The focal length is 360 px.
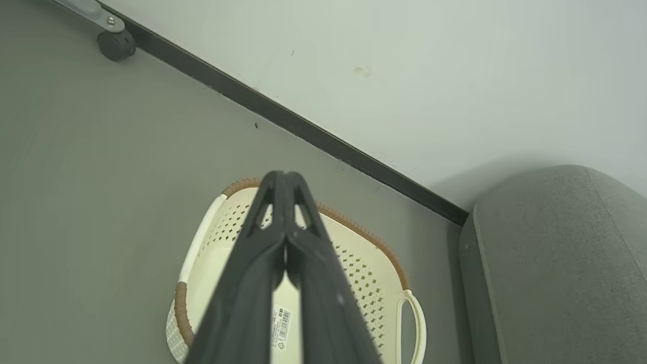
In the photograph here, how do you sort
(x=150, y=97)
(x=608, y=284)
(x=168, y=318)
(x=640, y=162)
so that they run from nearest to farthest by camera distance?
(x=168, y=318)
(x=608, y=284)
(x=150, y=97)
(x=640, y=162)

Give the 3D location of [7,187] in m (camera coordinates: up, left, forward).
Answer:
(-0.009, 0.409, 0.409)

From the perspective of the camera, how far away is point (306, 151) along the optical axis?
0.765 metres

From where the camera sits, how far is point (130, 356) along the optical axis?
15.78 inches

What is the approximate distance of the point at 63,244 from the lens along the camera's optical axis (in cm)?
41.7

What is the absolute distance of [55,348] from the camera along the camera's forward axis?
36.1 centimetres

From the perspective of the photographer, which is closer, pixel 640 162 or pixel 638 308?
pixel 638 308

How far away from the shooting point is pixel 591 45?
0.583 meters

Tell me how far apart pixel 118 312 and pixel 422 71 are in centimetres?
60.5

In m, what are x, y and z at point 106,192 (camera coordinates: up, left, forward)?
(-0.015, 0.312, 0.482)

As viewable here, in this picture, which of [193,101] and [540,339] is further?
[193,101]

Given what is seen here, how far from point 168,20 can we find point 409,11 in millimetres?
425

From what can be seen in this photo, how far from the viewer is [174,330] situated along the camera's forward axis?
1.298 feet

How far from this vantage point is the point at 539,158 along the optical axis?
75.2 centimetres

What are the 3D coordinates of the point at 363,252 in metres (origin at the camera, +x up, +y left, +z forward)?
(-0.103, -0.058, 0.541)

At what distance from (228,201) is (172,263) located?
135 millimetres

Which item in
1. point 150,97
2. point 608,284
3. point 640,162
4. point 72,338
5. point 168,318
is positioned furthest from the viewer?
point 640,162

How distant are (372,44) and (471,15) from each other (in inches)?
6.16

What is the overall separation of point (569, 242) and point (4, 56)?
3.097ft

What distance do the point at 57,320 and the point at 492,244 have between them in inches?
27.83

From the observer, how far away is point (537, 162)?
29.84 inches

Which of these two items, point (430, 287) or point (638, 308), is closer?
point (638, 308)

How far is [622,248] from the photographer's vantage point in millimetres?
551
